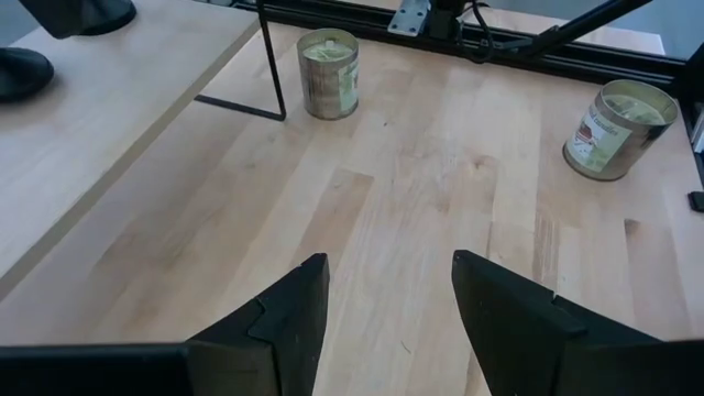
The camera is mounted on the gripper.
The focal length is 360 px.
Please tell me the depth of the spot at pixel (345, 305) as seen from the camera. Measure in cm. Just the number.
33.7
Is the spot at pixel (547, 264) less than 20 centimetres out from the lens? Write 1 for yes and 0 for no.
0
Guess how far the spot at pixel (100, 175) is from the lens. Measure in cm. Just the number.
24.1
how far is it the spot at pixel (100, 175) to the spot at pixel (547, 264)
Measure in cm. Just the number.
39.9
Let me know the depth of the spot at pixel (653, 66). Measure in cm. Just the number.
53.4
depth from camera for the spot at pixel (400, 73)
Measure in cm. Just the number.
54.6
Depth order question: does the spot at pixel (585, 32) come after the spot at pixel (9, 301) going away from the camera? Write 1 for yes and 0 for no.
1
